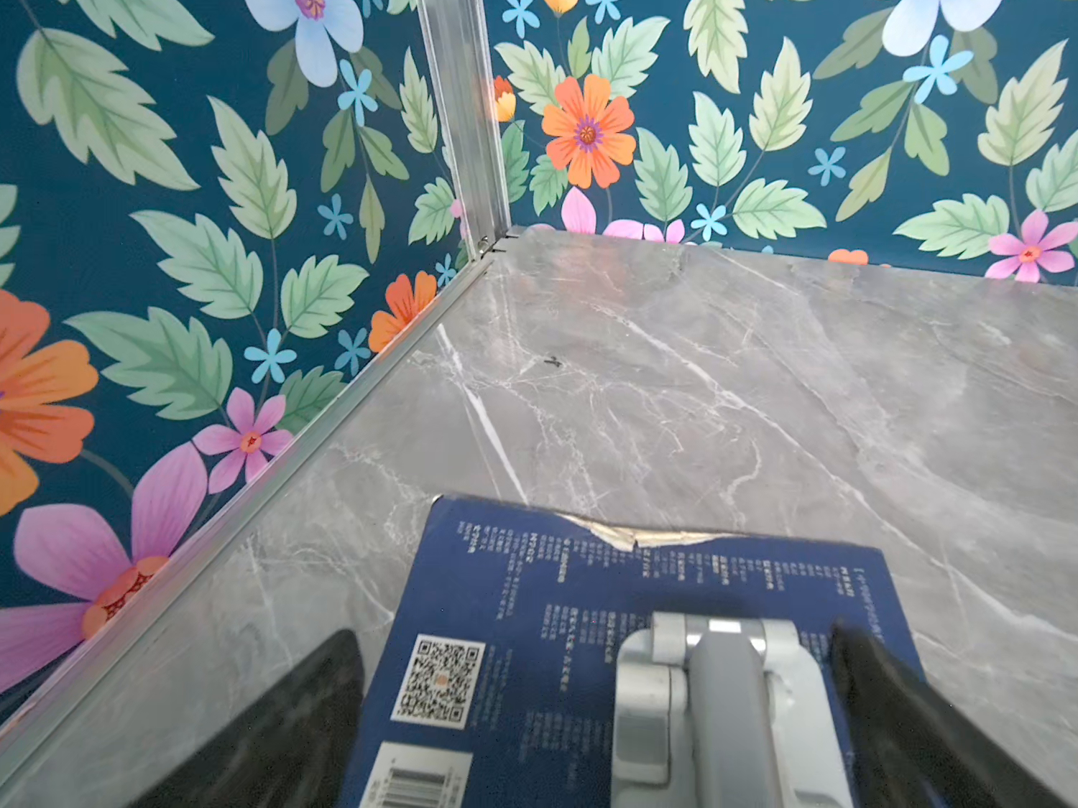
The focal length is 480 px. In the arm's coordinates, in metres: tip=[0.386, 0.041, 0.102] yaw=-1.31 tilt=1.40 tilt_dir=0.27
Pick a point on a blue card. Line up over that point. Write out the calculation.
Blue card: at (539, 595)
Where the gripper would land: (604, 778)
Error right in the image ≈ -0.025 m
Error up in the image ≈ 0.055 m
Image right, in the arm's axes = (cos(yaw), sin(yaw)) = (cos(-1.31), sin(-1.31)) = (0.258, -0.966)
Image up, in the arm's axes = (-sin(yaw), cos(yaw)) = (0.966, 0.258)
Move = error right × image right + error up × image up = -0.025 × (0.258, -0.966) + 0.055 × (0.966, 0.258) = (0.047, 0.038) m
New position = tip + move = (0.386, 0.041) + (0.047, 0.038) = (0.433, 0.079) m
Distance to move = √(0.047² + 0.038²) = 0.060 m
Lined up to begin with (within 0.02 m)? 0.060 ≥ 0.02, so no
